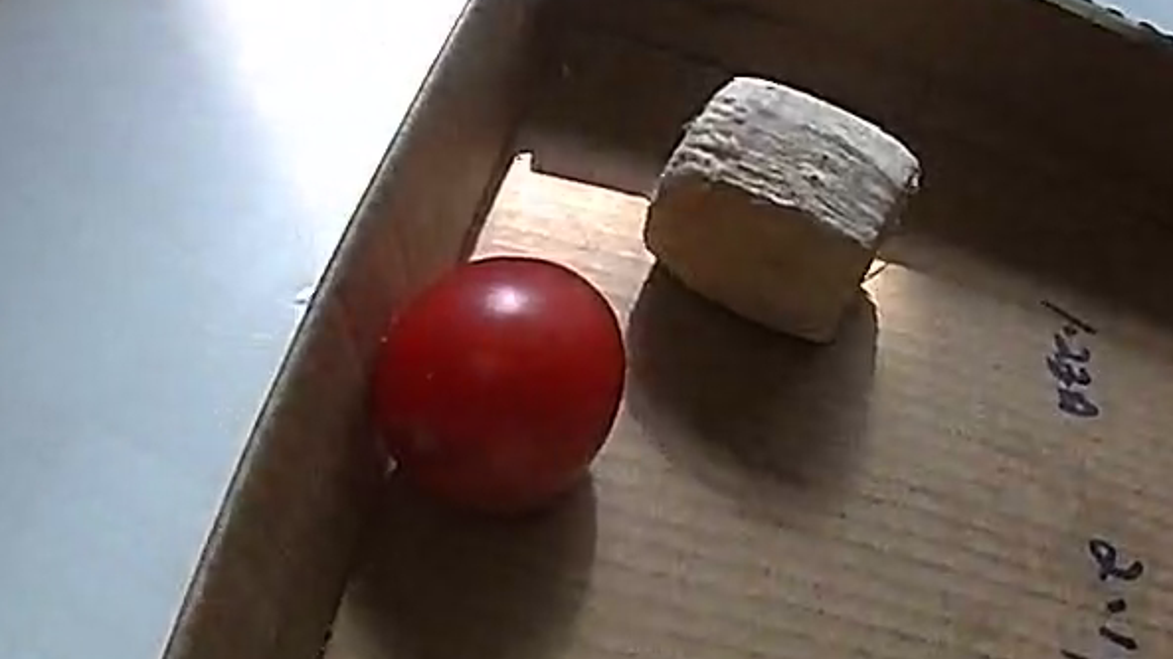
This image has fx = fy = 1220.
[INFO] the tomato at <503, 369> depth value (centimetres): 13.5
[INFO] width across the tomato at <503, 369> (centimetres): 2.9
